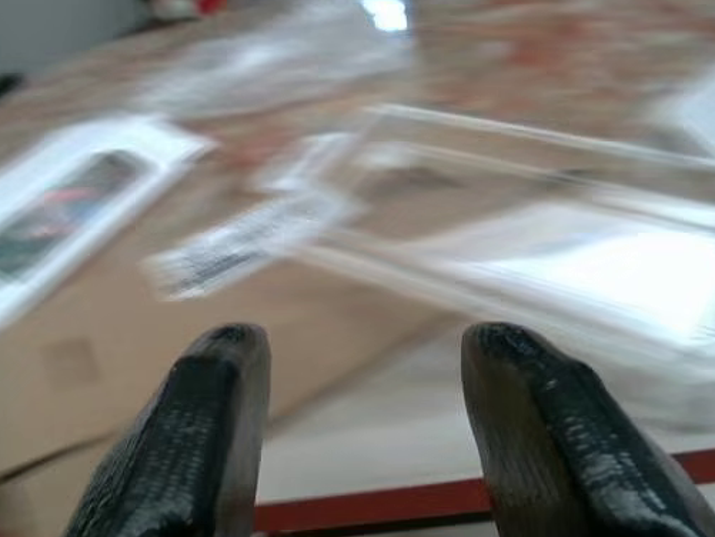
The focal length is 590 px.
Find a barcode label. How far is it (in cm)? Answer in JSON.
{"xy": [224, 254], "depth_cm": 29.6}
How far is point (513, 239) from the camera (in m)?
0.256
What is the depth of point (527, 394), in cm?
7.2
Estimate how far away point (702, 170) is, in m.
0.275
